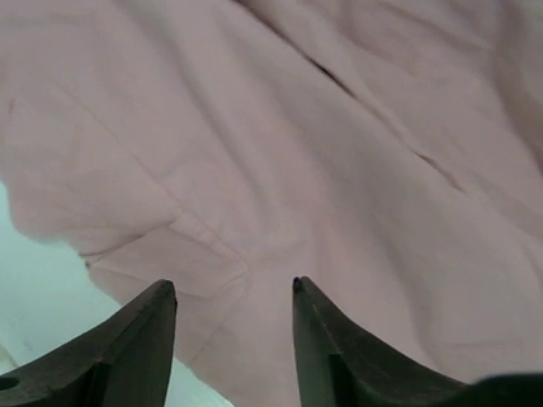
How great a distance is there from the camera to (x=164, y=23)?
30.8 centimetres

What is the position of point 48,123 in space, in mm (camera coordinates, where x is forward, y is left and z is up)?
(344, 155, 56)

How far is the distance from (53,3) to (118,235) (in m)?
0.18

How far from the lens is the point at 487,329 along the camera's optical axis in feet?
0.86

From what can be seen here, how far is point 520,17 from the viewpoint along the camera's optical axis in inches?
11.08

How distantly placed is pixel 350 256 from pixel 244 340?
3.32 inches

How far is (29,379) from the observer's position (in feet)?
0.24

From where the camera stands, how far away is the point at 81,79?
0.35 metres

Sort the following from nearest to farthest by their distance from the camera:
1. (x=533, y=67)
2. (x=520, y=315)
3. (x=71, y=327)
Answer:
(x=520, y=315) → (x=533, y=67) → (x=71, y=327)

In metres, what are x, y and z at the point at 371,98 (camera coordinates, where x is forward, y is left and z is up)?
(0.270, -0.052, 0.056)

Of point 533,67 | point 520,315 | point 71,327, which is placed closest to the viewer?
point 520,315

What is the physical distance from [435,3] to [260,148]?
0.425 ft

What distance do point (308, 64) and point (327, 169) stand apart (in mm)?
60

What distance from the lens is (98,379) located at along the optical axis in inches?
2.99

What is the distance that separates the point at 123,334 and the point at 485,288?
0.21 m

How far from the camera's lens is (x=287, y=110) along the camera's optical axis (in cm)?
29.3

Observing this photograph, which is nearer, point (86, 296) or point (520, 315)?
point (520, 315)

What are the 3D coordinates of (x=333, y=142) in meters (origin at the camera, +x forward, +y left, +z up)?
(0.284, -0.034, 0.034)

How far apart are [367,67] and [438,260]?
0.397 ft

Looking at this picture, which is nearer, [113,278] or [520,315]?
[520,315]

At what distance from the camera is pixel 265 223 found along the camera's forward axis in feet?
1.00

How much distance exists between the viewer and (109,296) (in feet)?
1.07

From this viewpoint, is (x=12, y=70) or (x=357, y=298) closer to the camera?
(x=357, y=298)
